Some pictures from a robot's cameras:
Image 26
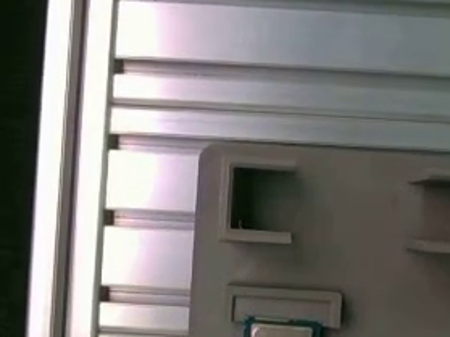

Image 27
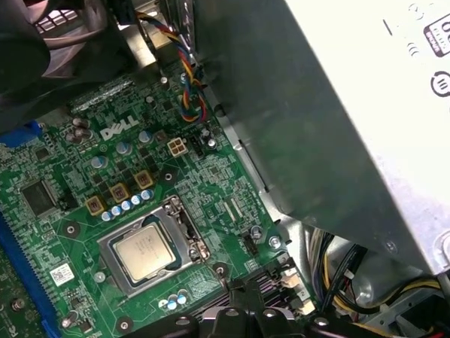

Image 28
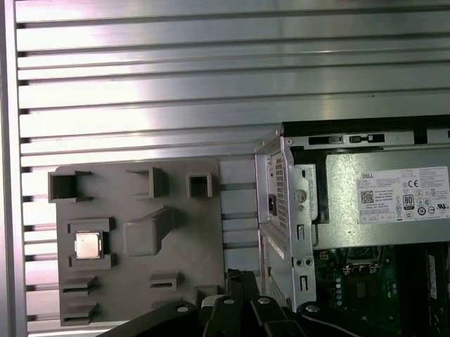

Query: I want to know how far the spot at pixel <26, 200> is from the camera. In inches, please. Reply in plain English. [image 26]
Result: From the lens, the spot at pixel <26, 200> is about 47.7 in away.
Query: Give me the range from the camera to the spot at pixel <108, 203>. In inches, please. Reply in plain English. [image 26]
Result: The camera is separated from the spot at pixel <108, 203> by 13.3 in.
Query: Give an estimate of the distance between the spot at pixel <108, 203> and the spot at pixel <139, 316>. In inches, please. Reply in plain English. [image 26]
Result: The distance from the spot at pixel <108, 203> to the spot at pixel <139, 316> is 2.4 in.
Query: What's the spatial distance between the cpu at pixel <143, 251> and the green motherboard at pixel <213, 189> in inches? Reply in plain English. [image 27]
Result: Measured point to point, the cpu at pixel <143, 251> and the green motherboard at pixel <213, 189> are 2.5 in apart.
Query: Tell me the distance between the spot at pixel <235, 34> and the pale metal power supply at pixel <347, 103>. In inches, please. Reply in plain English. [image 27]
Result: Measured in 3D, the distance from the spot at pixel <235, 34> to the pale metal power supply at pixel <347, 103> is 2.6 in.
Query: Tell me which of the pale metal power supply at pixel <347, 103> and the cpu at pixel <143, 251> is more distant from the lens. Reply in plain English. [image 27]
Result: Depth comparison of the pale metal power supply at pixel <347, 103> and the cpu at pixel <143, 251>: the farther is the cpu.
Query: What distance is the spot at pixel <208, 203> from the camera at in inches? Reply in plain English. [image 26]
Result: The spot at pixel <208, 203> lies at roughly 13.0 in from the camera.
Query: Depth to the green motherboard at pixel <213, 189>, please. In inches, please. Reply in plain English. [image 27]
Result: In camera coordinates, the green motherboard at pixel <213, 189> has a depth of 8.3 in.
